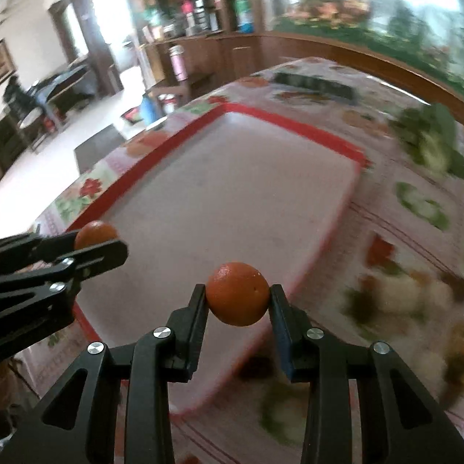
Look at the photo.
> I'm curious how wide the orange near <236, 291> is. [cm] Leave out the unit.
3.2
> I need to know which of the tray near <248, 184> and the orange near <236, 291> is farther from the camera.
tray
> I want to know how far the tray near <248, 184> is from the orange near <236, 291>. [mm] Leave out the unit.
142
